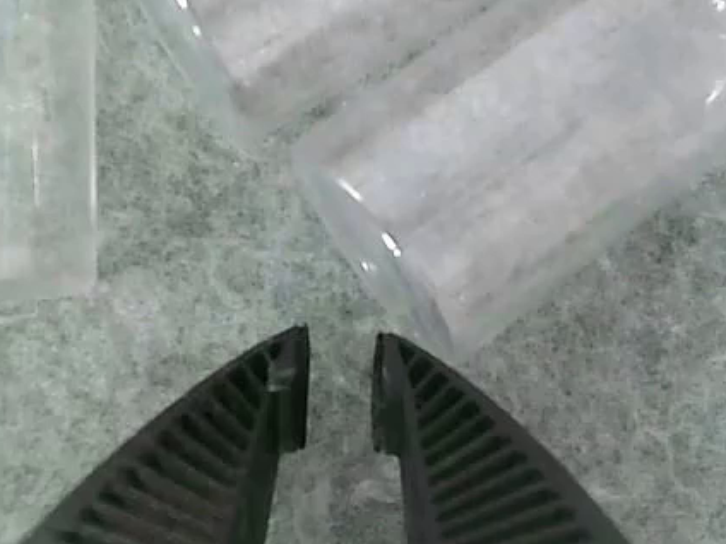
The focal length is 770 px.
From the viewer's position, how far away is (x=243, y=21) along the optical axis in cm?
14.0

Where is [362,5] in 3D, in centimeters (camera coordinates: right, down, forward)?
(0.0, -5.0, 14.2)

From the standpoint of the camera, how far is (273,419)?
0.114 meters

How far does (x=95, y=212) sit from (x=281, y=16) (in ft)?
0.160

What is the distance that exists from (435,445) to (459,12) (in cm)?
8.3

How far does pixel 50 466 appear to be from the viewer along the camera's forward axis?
0.438 feet

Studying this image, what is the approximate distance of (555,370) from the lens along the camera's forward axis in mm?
145

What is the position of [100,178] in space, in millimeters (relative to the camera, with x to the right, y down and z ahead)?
(-46, -16, 136)

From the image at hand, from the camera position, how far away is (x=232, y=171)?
13.8 centimetres

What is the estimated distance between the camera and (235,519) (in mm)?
93

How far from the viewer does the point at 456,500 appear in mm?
96

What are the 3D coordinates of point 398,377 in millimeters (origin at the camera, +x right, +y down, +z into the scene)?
(5, 16, 118)

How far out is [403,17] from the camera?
0.143 meters

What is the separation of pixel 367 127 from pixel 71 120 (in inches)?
2.04

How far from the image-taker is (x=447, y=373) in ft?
0.395

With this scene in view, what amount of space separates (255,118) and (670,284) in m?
0.085

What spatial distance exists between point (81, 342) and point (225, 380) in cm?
3.4
